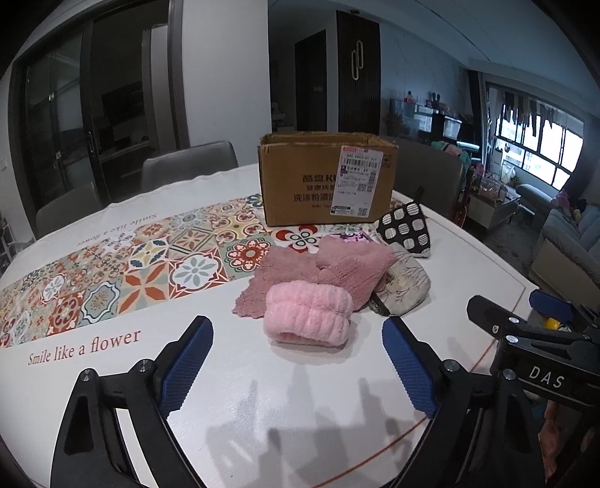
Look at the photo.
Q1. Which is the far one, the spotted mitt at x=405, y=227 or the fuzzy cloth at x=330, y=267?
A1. The spotted mitt is the more distant one.

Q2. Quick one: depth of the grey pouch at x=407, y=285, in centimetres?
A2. Approximately 26.1 centimetres.

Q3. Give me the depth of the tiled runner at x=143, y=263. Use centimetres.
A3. Approximately 33.9 centimetres.

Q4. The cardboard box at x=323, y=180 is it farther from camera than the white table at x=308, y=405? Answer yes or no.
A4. yes

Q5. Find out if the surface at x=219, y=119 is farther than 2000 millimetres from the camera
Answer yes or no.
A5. no

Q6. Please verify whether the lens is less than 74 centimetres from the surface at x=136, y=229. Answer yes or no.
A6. yes

